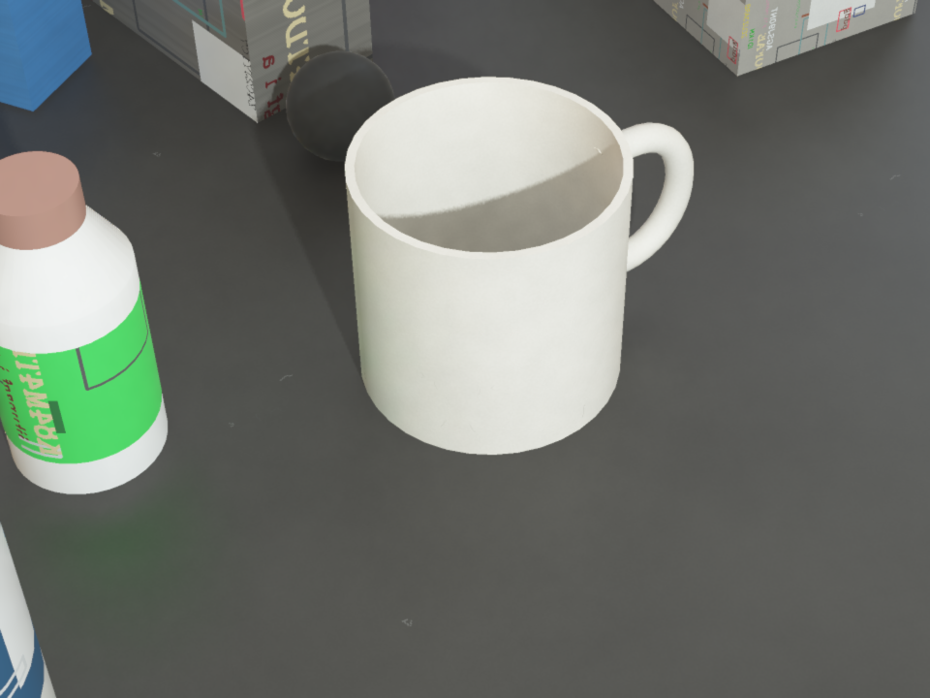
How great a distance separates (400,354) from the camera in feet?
1.847

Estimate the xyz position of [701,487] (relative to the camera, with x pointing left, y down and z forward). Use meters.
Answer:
(-0.077, 0.045, 0.570)

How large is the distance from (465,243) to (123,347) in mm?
145

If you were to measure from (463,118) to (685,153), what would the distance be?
7.6 cm

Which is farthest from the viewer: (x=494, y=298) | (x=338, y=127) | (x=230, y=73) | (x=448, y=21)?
(x=448, y=21)

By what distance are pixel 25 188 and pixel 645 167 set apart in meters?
0.267

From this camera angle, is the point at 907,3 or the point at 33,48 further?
the point at 907,3

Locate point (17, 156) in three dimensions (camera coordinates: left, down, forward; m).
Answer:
(0.134, -0.058, 0.522)

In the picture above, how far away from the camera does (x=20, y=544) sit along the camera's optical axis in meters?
0.558

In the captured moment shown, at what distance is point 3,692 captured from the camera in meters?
0.451

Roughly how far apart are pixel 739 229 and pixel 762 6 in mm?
107

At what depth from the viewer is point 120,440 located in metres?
0.562

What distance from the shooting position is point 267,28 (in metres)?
0.686

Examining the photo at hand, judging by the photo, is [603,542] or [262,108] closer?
[603,542]

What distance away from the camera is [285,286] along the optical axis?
2.105 ft

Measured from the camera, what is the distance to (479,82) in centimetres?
58.2

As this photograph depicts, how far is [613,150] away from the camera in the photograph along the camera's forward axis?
0.565 meters
